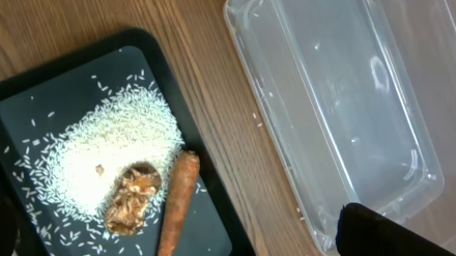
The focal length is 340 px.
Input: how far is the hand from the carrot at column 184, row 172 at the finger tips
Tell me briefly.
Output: 23.3cm from the fingertips.
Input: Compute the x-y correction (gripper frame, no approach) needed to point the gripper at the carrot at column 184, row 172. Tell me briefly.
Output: Shift 0.6cm to the right and 13.5cm down.
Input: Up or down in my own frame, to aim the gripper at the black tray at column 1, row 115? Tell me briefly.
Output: Move the gripper down.
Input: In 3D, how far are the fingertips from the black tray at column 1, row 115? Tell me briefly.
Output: 27.3cm from the fingertips.
